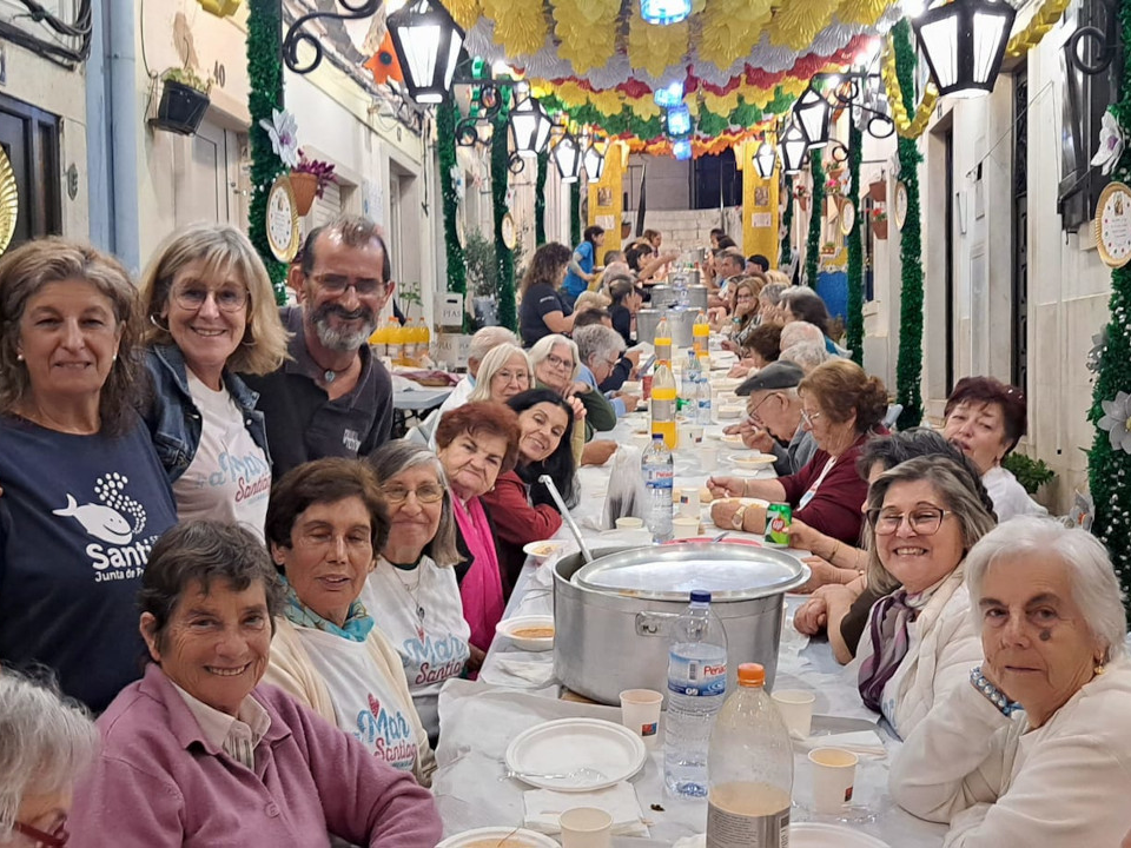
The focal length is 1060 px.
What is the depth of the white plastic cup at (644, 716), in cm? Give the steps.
Edge pixels: (648, 689), (648, 744)
Actual span ≈ 9.7 cm
Apparent span = 744 − 689 = 55 px
Depth = focal length × actual span ÷ apparent span = 1060 × 9.7 ÷ 55 = 186.9 cm
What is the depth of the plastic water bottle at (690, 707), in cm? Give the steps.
Edge pixels: (703, 589), (688, 798)
Actual span ≈ 34.2 cm
Apparent span = √((703 − 688)² + (798 − 589)²) = 210 px
Depth = focal length × actual span ÷ apparent span = 1060 × 34.2 ÷ 210 = 172.6 cm
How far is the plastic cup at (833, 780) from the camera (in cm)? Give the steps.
Edge pixels: (833, 747), (833, 814)
Actual span ≈ 10.4 cm
Apparent span = 814 − 747 = 67 px
Depth = focal length × actual span ÷ apparent span = 1060 × 10.4 ÷ 67 = 164.5 cm
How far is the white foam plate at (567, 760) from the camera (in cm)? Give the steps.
Edge pixels: (504, 756), (647, 756)
Actual span ≈ 24.2 cm
Apparent span = 647 − 504 = 143 px
Depth = focal length × actual span ÷ apparent span = 1060 × 24.2 ÷ 143 = 179.4 cm
